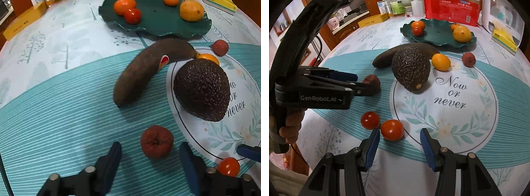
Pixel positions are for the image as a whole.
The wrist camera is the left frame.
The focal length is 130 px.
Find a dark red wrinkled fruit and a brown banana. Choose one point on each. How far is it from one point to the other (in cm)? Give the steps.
Dark red wrinkled fruit: at (156, 141), depth ≈ 11.1 cm
Brown banana: at (146, 70), depth ≈ 13.6 cm
Gap in the image plane ≈ 7.2 cm
Depth gap = 13.6 − 11.1 = 2.5 cm
Distance = √(gap in the image plane² + depth gap²) = √(7.2² + 2.5²) = 7.6 cm
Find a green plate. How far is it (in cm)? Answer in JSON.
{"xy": [157, 22], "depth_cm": 20.8}
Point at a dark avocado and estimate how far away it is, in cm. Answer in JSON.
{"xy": [202, 90], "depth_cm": 10.6}
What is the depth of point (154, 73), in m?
0.147
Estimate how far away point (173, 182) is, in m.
0.123
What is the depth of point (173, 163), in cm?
13.1
